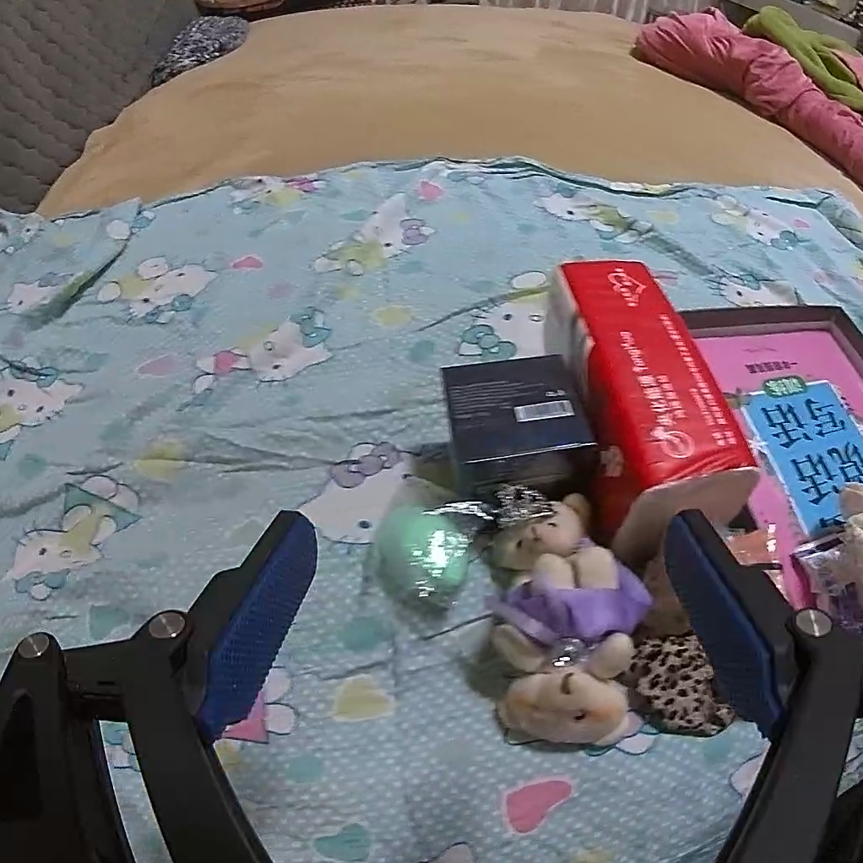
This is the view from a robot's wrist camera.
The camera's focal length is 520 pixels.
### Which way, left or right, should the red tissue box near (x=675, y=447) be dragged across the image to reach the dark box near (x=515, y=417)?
left

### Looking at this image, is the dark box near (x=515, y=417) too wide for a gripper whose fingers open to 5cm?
yes

